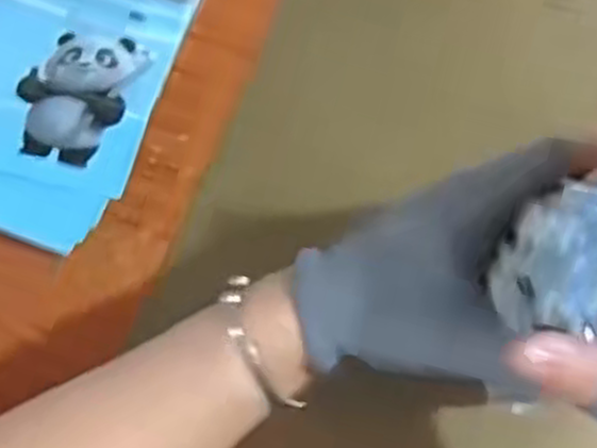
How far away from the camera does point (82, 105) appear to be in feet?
1.696

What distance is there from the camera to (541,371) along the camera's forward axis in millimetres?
272

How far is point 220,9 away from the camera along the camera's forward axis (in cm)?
54.5

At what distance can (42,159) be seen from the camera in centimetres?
51.2

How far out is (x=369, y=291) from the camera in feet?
1.084

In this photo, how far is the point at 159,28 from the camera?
0.535 m

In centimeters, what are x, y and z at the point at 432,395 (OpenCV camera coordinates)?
(7.3, 9.0, 45.7)

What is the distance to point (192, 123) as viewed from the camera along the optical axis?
1.763 ft

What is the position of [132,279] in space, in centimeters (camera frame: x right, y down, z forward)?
(-9.6, 3.1, 50.5)

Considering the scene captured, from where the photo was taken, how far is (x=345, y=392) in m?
0.463

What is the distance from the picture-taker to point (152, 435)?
0.325 m
